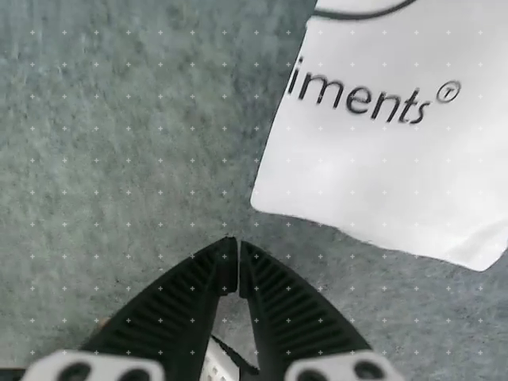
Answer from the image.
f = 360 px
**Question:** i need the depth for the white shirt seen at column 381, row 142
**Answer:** 179 mm.

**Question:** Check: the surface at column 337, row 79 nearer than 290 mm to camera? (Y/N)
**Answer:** Y.

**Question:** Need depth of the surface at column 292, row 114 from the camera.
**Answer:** 170 mm.

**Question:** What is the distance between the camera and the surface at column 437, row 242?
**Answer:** 194 mm.

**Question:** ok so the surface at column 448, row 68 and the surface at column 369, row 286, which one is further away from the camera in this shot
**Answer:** The surface at column 369, row 286.

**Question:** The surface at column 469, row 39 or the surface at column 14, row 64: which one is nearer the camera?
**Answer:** The surface at column 469, row 39.

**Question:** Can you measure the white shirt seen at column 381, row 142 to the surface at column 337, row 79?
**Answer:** 40 mm.

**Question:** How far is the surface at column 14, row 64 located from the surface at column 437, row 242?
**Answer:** 253 mm.

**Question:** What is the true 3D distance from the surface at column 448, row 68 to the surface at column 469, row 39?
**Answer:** 14 mm.

